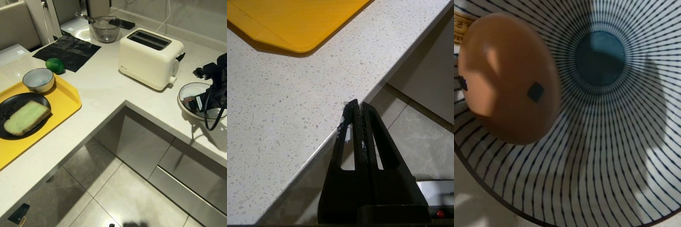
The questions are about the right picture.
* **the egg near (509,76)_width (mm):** 37
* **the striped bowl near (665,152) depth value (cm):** 18
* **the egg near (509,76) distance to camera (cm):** 12
